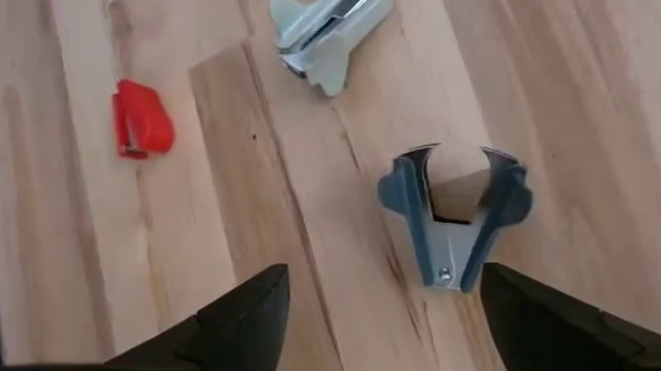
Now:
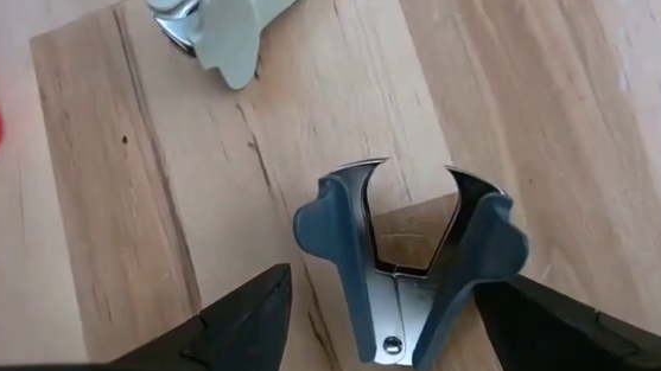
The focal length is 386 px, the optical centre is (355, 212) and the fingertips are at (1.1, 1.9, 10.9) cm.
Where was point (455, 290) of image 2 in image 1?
[486, 235]
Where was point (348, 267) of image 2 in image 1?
[414, 220]
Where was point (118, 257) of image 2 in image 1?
[253, 218]
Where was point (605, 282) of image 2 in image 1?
[612, 231]
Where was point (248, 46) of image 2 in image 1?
[340, 66]
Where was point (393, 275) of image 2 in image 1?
[445, 225]
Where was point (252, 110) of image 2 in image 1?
[343, 111]
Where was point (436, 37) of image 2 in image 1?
[479, 48]
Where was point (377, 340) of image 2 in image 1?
[435, 271]
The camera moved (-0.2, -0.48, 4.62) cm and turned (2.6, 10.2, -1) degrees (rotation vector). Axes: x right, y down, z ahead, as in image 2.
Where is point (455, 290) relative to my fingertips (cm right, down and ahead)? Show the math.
Match in image 1: (486, 235)
Lens distortion: small
With the camera's turn undone = (486, 235) rotated by (-2.6, -10.2, 1) degrees = (413, 253)
Disparity in x = 413 - 455 = -42 px
Pixels from centre = 413 - 355 = 58 px
Depth = (focal length * move right - pixels from centre * move ahead) / disparity = (386 * (-0.2) - 58 * 4.62) / (-42) = (-77.2 - 267.96) / (-42) = -345.16 / (-42) = 8.2 cm
Right of the camera = (x - centre x) * depth / focal length = (455 - 355) * 8.2 / 386 = 2.1 cm
Down from the camera = (y - centre y) * depth / focal length = (290 - 212) * 8.2 / 386 = 1.7 cm
From the fingertips = (right, down, depth) - fingertips = (2.1, 1.7, 8.2) - (1.1, 1.9, 10.9) = (1.0, -0.2, -2.7) cm
Between the fingers? maybe
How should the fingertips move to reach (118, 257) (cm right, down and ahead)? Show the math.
Match in image 1: (253, 218)
Lens distortion: small
With the camera's turn undone = (253, 218) rotated by (-2.6, -10.2, 1) degrees = (174, 234)
Disparity in x = 174 - 118 = 56 px
Pixels from centre = 174 - 355 = -181 px
Depth = (focal length * move right - pixels from centre * move ahead) / disparity = (386 * (-0.2) - (-181) * 4.62) / 56 = (-77.2 - (-836.22)) / 56 = 759.02 / 56 = 13.6 cm
Right of the camera ~ -8.5 cm
Down from the camera ~ 1.6 cm
From the fingertips = (right, down, depth) - fingertips = (-8.5, 1.6, 13.6) - (1.1, 1.9, 10.9) = (-9.6, -0.3, 2.7) cm
Between the fingers? no
